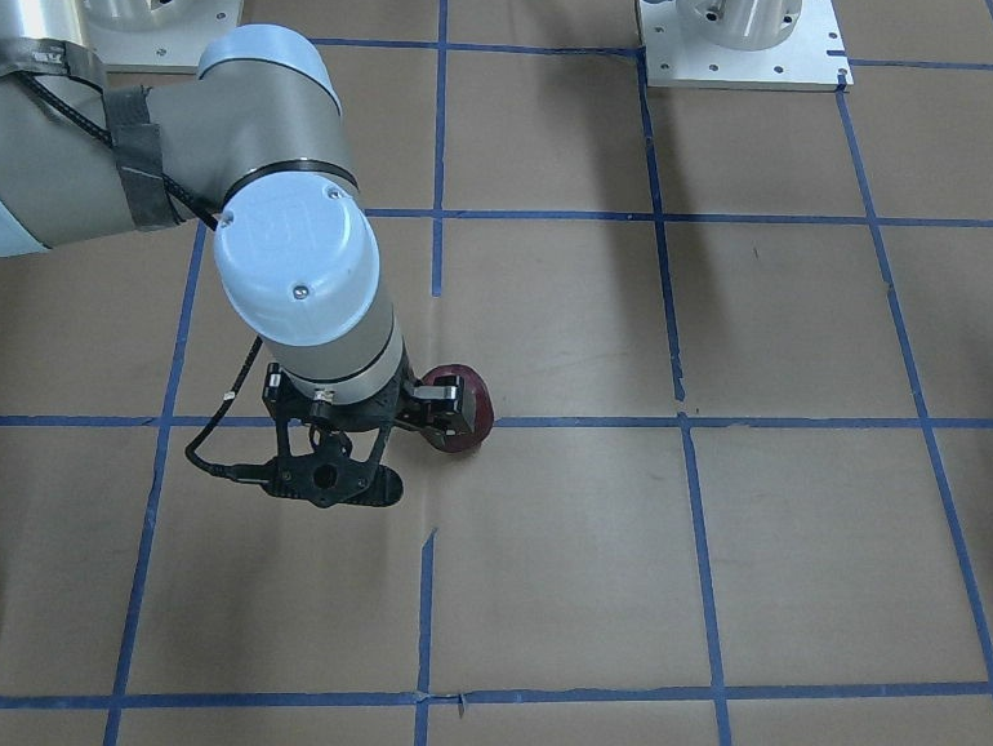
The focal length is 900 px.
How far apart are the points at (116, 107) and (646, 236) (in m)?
0.613
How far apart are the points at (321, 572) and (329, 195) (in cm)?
45.1
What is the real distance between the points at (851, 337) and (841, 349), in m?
0.019
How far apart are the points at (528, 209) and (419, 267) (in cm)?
13.8
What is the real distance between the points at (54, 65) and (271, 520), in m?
0.458
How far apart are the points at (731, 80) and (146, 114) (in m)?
0.778
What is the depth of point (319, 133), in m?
0.492
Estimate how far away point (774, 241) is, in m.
0.979
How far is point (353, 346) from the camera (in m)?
0.491
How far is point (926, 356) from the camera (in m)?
0.910
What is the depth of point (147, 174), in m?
0.476
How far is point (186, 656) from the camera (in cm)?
74.0
